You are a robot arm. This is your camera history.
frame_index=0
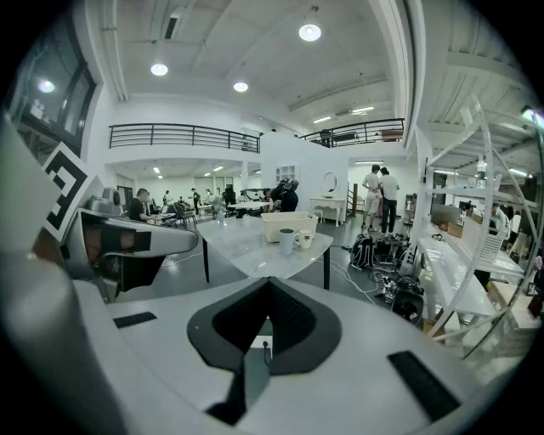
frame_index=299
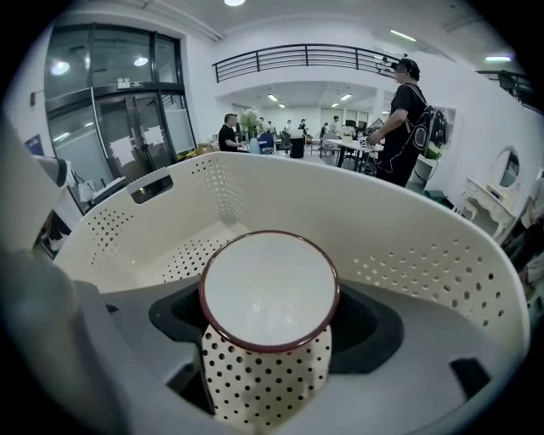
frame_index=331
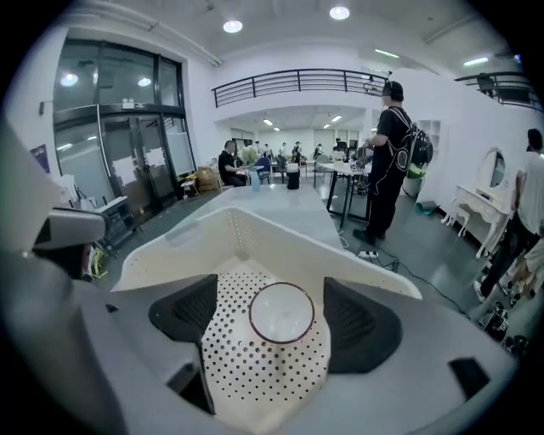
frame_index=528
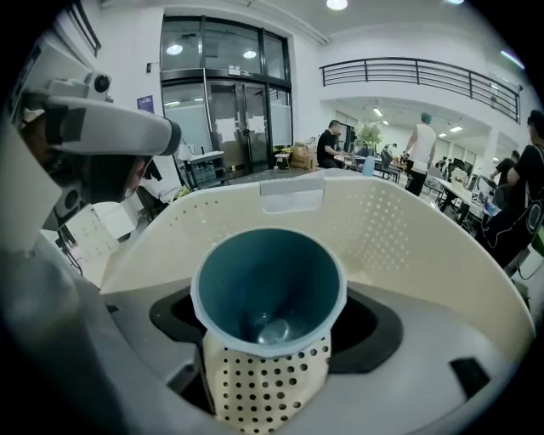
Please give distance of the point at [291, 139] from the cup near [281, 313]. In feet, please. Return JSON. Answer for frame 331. {"value_ft": 19.3}
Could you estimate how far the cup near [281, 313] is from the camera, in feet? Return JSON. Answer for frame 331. {"value_ft": 0.4}
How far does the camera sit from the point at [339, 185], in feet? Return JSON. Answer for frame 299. {"value_ft": 0.3}
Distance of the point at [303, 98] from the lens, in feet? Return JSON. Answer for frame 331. {"value_ft": 9.9}
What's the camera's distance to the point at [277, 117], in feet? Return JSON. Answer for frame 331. {"value_ft": 14.1}
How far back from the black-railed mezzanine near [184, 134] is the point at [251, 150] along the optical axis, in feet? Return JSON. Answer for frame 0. {"value_ft": 6.1}
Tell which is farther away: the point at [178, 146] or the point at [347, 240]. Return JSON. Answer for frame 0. {"value": "point at [178, 146]"}
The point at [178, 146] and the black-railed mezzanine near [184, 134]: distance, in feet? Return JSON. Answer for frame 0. {"value_ft": 1.5}
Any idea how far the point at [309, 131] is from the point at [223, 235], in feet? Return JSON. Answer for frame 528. {"value_ft": 15.2}
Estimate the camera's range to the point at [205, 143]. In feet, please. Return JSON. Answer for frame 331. {"value_ft": 11.7}
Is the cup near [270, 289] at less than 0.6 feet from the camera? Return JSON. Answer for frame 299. {"value": true}
